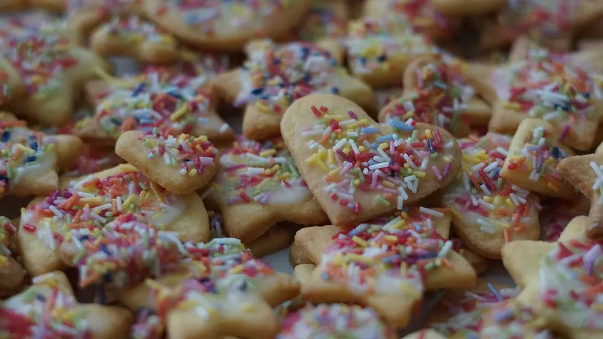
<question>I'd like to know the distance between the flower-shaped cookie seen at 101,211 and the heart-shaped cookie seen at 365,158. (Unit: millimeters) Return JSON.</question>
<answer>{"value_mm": 75}</answer>
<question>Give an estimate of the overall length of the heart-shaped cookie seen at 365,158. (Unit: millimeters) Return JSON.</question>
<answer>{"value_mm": 49}</answer>
